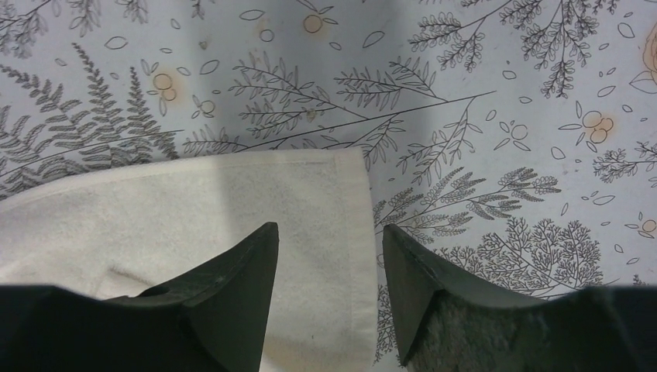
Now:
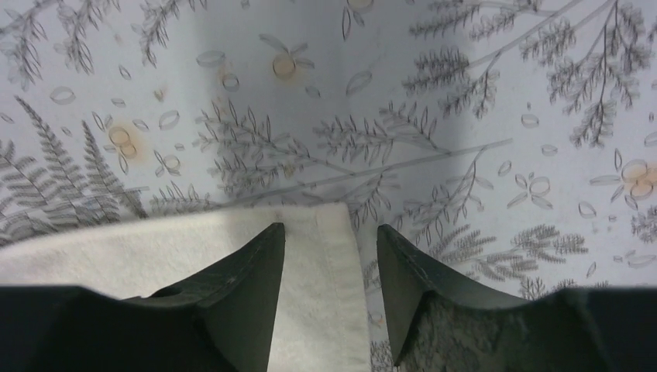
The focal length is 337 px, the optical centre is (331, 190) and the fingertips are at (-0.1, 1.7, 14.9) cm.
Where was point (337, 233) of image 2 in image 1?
[352, 173]
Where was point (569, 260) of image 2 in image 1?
[547, 200]
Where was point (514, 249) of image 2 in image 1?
[501, 191]
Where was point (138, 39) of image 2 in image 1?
out of view
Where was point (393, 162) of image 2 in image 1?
[400, 109]
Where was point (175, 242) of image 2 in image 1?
[204, 183]
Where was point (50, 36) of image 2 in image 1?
out of view
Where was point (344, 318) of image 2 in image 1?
[355, 259]
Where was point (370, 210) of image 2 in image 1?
[380, 152]
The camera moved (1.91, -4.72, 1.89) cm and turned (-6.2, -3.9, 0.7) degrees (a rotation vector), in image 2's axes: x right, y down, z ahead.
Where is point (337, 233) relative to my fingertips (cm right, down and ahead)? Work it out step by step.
Same point in image 1: (352, 173)
Lens distortion: small
Corrected for the turn = (352, 173) rotated by (6.2, 3.9, -0.7) degrees = (375, 135)
Disparity in y = 135 − 233 = -98 px
Pixels from centre = 135 − 190 = -55 px
Depth = (focal length × move down − pixels from centre × move ahead) ÷ disparity = (337 × (-4.72) − (-55) × 1.89) ÷ (-98) = (-1590.64 − (-103.95)) ÷ (-98) = -1486.69 ÷ (-98) = 15.2 cm
Right of the camera = (x − centre x) × depth ÷ focal length = (337 − 331) × 15.2 ÷ 337 = 0.3 cm
Down from the camera = (y − centre y) × depth ÷ focal length = (233 − 190) × 15.2 ÷ 337 = 1.9 cm
Offset = (right, down, depth) − fingertips = (0.3, 1.9, 15.2) − (-0.1, 1.7, 14.9) = (0.4, 0.2, 0.3) cm
Is that point where the fingertips would close? yes
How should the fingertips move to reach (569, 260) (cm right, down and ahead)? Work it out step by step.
Same point in image 1: (547, 200)
Lens distortion: small
Corrected for the turn = (547, 200) rotated by (6.2, 3.9, -0.7) degrees = (582, 160)
Disparity in y = 160 − 260 = -100 px
Pixels from centre = 160 − 190 = -30 px
Depth = (focal length × move down − pixels from centre × move ahead) ÷ disparity = (337 × (-4.72) − (-30) × 1.89) ÷ (-100) = (-1590.64 − (-56.7)) ÷ (-100) = -1533.94 ÷ (-100) = 15.3 cm
Right of the camera ≈ 11.0 cm
Down from the camera ≈ 3.2 cm
Offset = (right, down, depth) − fingertips = (11.0, 3.2, 15.3) − (-0.1, 1.7, 14.9) = (11.1, 1.5, 0.4) cm
Is that point where the fingertips would close? no
